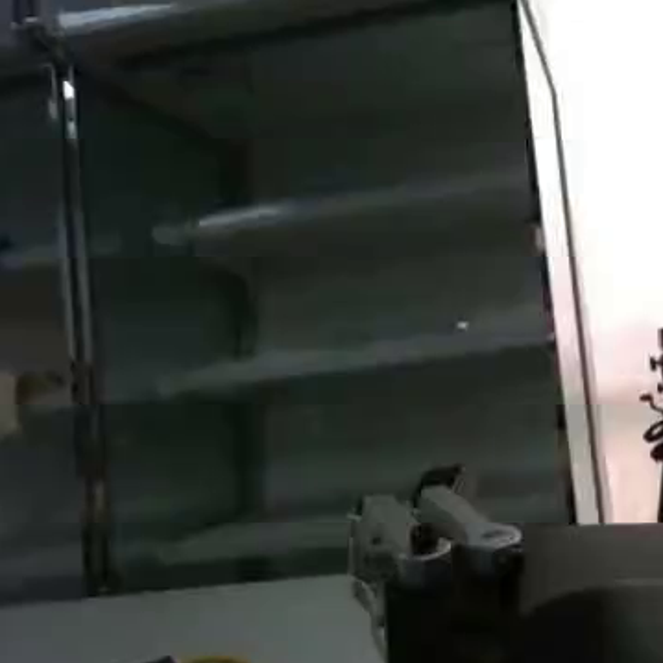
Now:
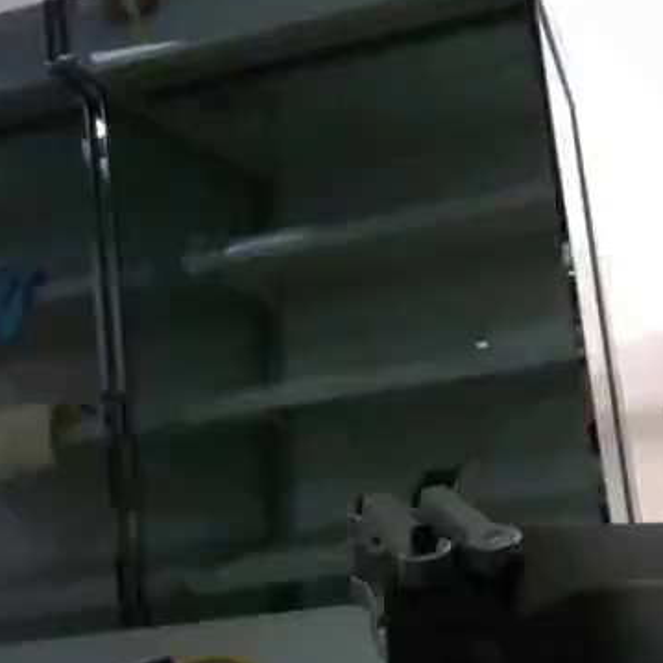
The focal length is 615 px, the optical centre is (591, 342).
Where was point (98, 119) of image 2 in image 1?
[67, 84]
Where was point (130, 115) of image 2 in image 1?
[98, 82]
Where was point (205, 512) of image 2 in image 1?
[175, 484]
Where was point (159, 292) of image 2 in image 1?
[130, 263]
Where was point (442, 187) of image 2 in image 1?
[421, 166]
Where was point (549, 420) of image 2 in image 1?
[521, 401]
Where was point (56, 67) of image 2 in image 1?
[22, 30]
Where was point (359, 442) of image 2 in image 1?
[331, 418]
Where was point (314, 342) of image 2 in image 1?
[289, 318]
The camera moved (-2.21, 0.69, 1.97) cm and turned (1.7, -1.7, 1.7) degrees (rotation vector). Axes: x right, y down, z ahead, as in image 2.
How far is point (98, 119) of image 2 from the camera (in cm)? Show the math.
Match in image 1: (67, 84)
Lens distortion: too large to triangulate
Depth by eye: about 130.7 cm
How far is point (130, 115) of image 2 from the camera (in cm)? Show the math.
Match in image 1: (98, 82)
Lens distortion: too large to triangulate
Depth by eye: about 137.1 cm
